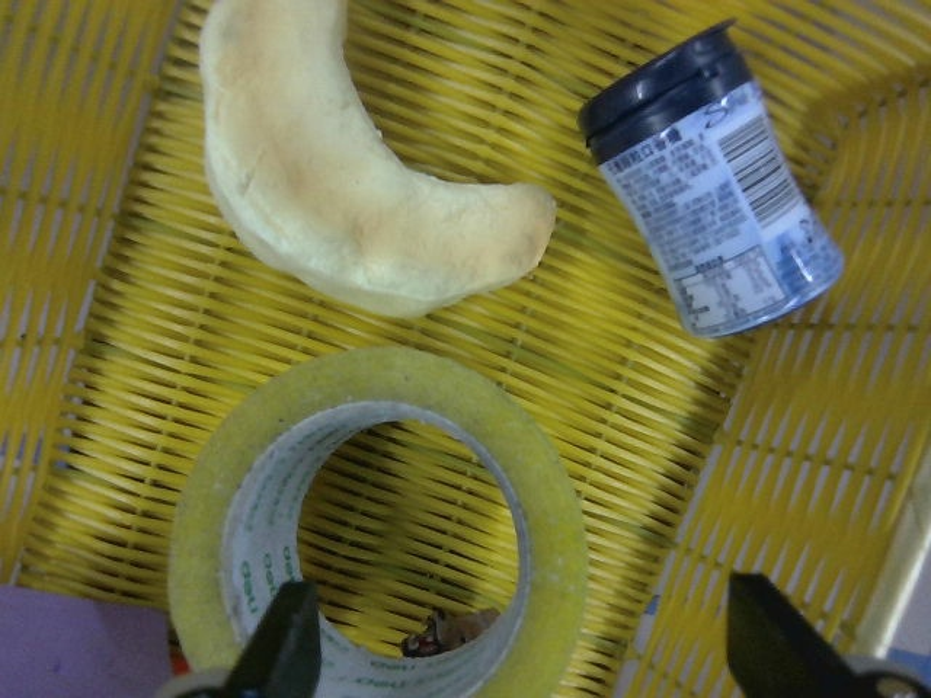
Relative to where the hand is now, is the basket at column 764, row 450 left or right? right
sideways move needed to align with the tape, in centimetres? 7.4 left
How far forward along the tool axis does the basket sit relative to the gripper's fingertips, in centimetres? 6.5
Along the gripper's axis, how far is the tape ahead of the jaws, in centimetres? 2.0
Is it an upward or downward move in the gripper's image to point at the basket? up
